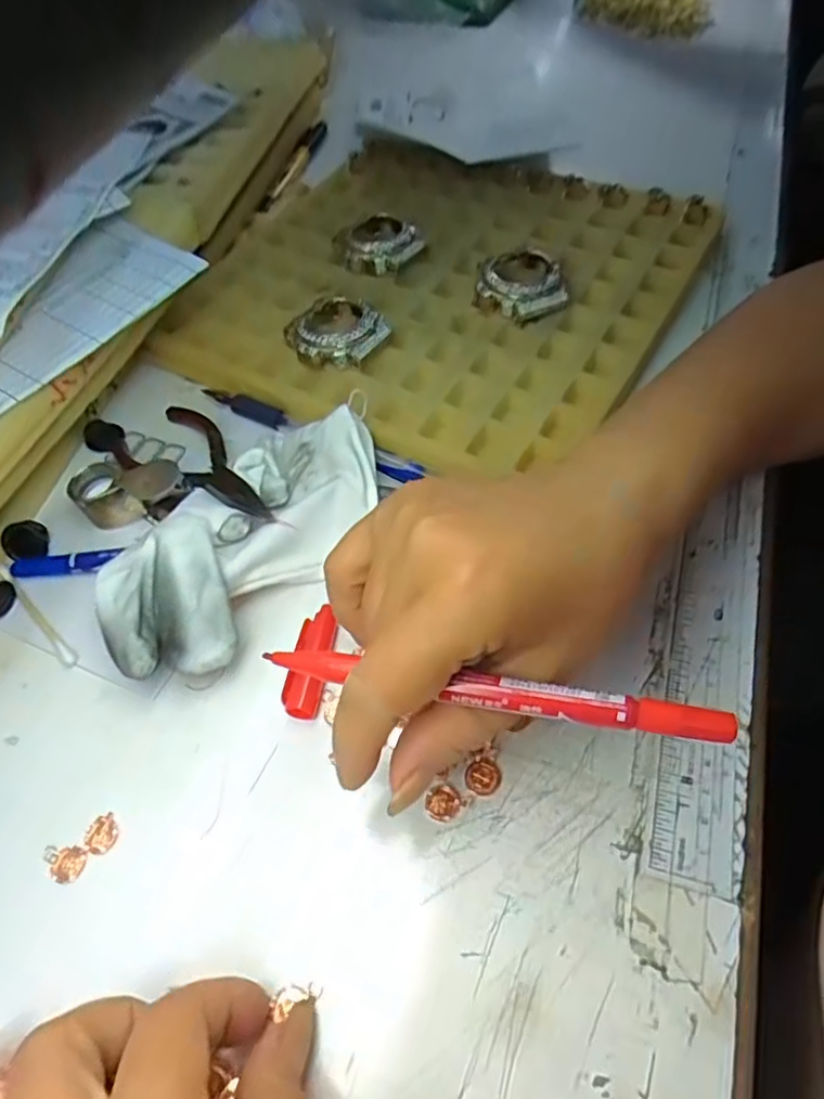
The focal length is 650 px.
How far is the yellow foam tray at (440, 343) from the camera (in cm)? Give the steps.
Opposite edges: (176, 299), (636, 384)
Physical size ≈ 27.0 cm
Apparent size = sqrt((636 - 176)^2 + (384 - 299)^2) = 468 px
Distance = focal length * physical size / apparent size = 650 * 27.0 / 468 = 37.5 cm
